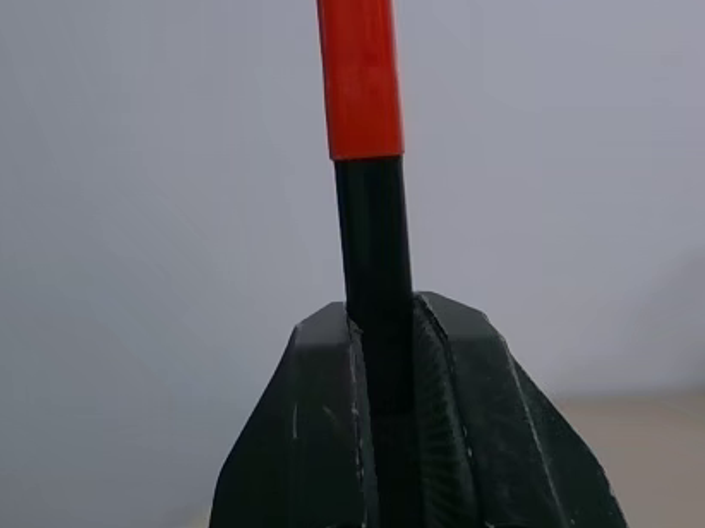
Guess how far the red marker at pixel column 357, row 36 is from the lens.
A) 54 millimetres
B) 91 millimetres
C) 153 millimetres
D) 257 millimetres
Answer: B
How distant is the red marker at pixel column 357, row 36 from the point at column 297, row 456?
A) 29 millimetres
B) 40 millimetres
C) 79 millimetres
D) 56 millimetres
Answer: D
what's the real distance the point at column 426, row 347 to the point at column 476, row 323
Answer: 7 millimetres
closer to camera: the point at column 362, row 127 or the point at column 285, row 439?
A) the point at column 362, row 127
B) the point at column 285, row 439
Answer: B
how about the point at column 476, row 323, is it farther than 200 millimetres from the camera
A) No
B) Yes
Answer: A
